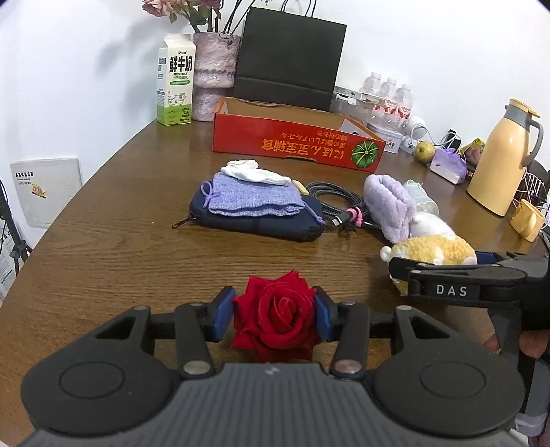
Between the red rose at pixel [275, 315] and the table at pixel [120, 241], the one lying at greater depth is the table.
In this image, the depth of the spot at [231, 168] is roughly 29.5 cm.
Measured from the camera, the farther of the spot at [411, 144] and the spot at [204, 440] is the spot at [411, 144].
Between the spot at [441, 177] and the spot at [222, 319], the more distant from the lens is the spot at [441, 177].
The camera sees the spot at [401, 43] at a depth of 62.0 cm.
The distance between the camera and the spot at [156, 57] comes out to 58.7 cm.
